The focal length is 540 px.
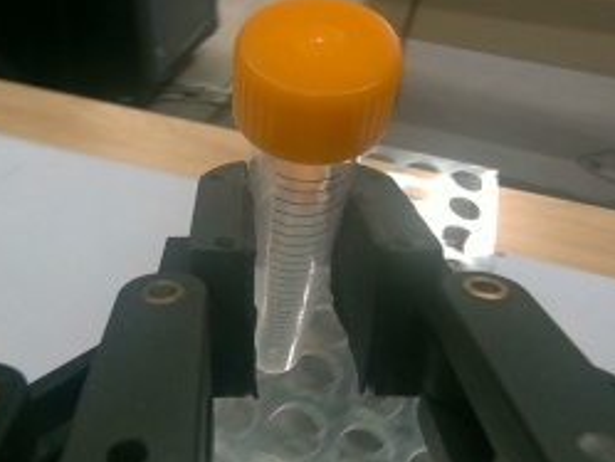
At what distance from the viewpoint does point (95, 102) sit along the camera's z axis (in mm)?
489

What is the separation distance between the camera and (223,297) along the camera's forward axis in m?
0.08

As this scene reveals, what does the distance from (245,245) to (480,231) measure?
214 mm

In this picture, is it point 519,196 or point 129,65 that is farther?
point 129,65

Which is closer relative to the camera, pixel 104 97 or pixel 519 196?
pixel 519 196

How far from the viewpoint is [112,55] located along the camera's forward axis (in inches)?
56.58

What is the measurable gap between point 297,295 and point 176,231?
0.27m

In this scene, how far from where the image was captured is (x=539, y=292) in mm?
345

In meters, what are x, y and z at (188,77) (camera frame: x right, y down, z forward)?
(-0.420, -0.542, 1.853)

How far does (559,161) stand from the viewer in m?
1.74

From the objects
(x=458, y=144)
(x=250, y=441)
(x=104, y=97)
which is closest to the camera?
(x=250, y=441)

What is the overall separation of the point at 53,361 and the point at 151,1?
4.526ft

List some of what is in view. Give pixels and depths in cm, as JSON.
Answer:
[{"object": "orange-capped tube", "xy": [317, 77], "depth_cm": 5.5}]

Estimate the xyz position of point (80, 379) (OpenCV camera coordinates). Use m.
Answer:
(-0.028, 0.018, 0.063)

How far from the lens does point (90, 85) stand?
148.4 centimetres

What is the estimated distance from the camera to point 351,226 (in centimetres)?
8.7

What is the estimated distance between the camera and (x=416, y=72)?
2.08 m

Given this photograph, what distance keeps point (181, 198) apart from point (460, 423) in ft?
1.06
